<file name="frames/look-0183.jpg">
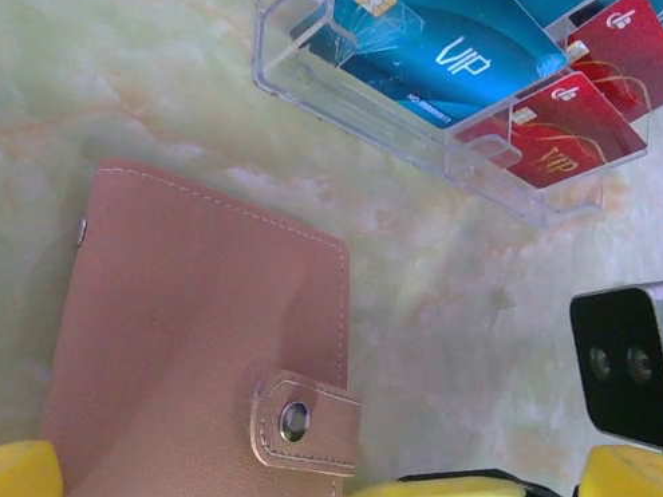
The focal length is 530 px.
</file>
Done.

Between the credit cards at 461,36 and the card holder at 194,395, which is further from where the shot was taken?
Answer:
The credit cards
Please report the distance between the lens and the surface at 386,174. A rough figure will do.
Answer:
0.20 m
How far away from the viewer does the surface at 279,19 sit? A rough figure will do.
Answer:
0.17 m
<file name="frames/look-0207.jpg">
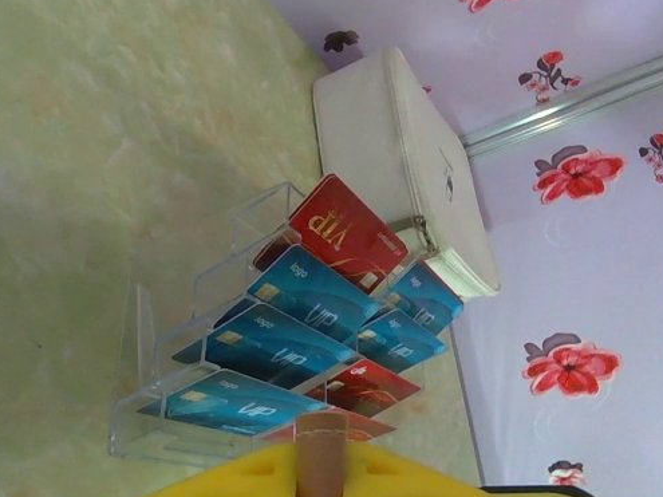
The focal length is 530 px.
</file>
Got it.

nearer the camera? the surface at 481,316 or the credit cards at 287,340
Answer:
The credit cards at 287,340
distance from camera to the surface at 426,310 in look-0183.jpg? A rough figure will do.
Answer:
0.21 m
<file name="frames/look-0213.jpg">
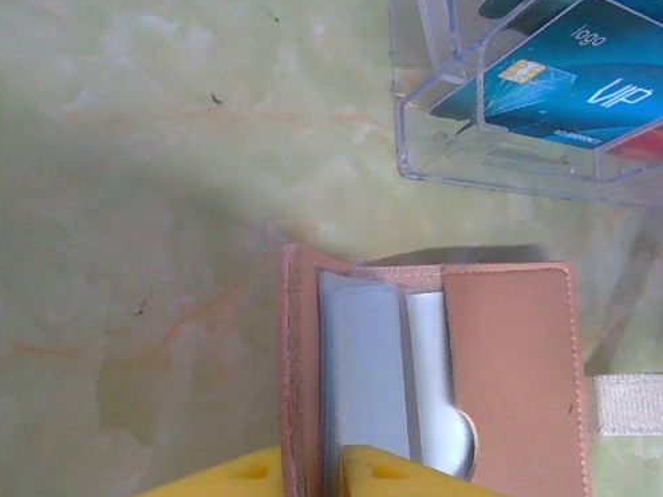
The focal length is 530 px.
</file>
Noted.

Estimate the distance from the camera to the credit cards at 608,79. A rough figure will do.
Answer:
0.16 m
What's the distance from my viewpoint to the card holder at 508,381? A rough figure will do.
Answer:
0.15 m
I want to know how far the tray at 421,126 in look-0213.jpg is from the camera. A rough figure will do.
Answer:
0.16 m
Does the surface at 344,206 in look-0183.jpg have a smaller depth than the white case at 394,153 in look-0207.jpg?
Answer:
Yes
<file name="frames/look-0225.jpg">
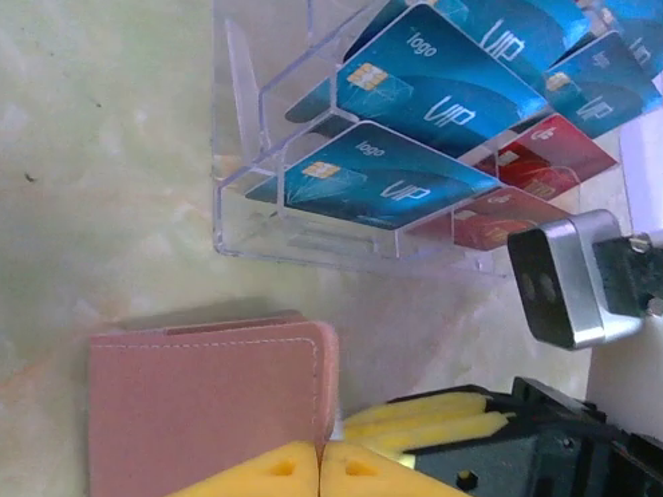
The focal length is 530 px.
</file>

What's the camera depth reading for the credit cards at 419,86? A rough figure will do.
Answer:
0.17 m
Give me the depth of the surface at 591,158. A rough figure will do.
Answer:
0.25 m
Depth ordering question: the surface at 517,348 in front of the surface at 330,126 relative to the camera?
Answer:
No
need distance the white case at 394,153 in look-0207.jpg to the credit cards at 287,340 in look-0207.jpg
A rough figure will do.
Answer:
0.27 m
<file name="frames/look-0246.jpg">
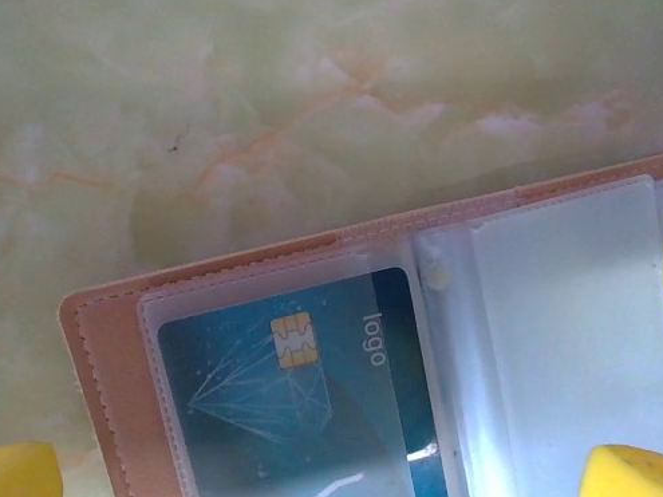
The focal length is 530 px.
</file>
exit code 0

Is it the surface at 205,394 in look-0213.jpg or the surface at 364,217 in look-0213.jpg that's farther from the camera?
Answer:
The surface at 364,217 in look-0213.jpg
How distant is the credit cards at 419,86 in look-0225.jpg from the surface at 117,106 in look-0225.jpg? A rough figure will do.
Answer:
0.09 m
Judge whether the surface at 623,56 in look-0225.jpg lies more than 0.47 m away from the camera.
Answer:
No
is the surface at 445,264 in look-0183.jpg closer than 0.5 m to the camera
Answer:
Yes
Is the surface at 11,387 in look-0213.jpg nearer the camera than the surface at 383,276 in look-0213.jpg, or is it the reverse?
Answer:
The surface at 11,387 in look-0213.jpg
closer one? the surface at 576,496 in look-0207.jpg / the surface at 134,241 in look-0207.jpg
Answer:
The surface at 576,496 in look-0207.jpg
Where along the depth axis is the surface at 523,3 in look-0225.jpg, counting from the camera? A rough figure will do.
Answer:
0.17 m
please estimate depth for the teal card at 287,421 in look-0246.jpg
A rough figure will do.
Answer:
0.11 m
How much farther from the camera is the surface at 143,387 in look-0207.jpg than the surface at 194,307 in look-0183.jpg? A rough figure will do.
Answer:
0.13 m
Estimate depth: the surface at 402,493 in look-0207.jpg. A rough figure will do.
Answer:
0.07 m
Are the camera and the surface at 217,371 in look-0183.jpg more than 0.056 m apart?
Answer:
Yes
